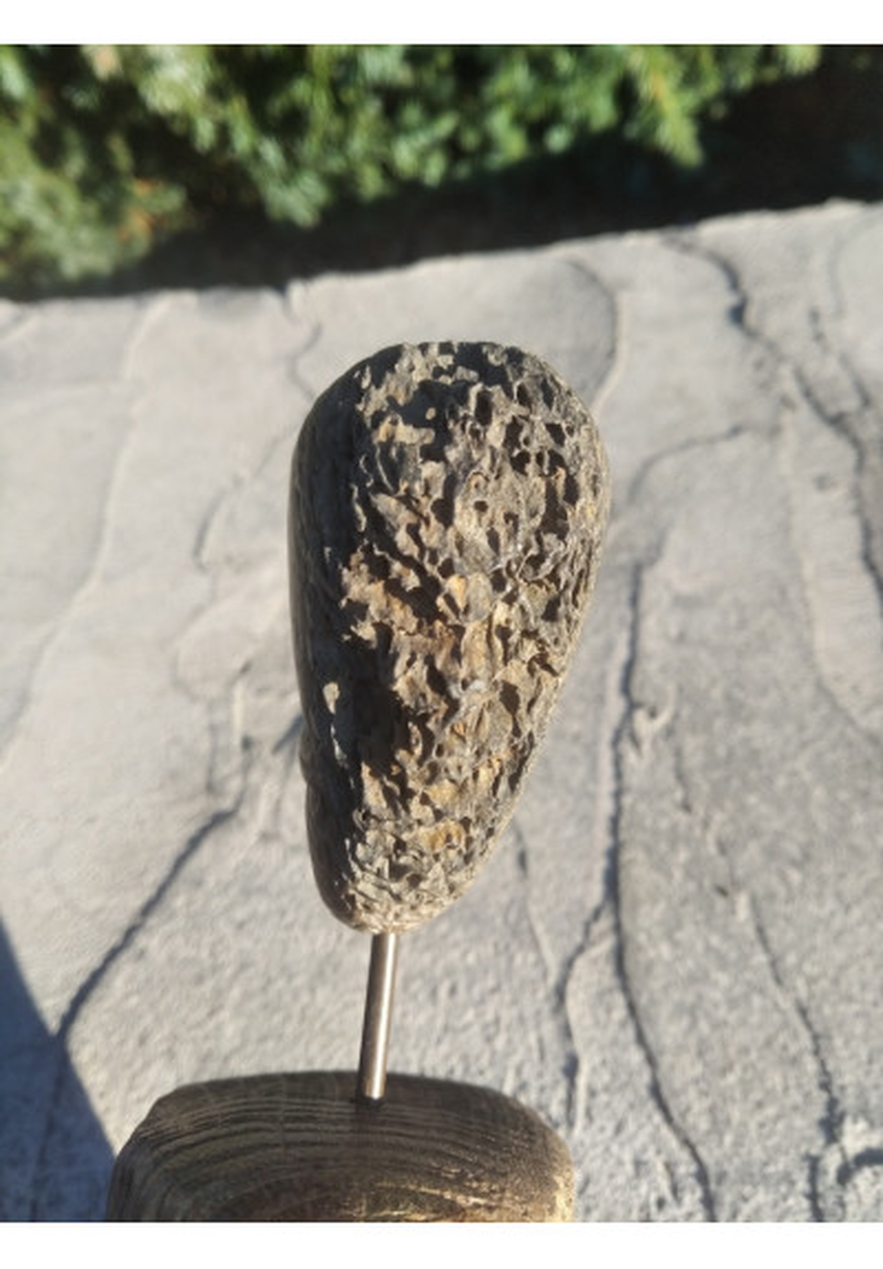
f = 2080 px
Prompt: What is the length of the round wooden stand at its widest or tallest, whichever is longer?
Response: 83 mm

Prompt: Set the gripper width for the fossilized rock: how wide is it?
Response: 47 mm

Prompt: How distant is the metal rod seen at [378, 1018] from the fossilized rock seen at [431, 612]?
Response: 101 mm

Prompt: Find the depth of the fossilized rock.
Response: 338 mm

Prompt: Figure out the length of the fossilized rock.
Response: 97 mm

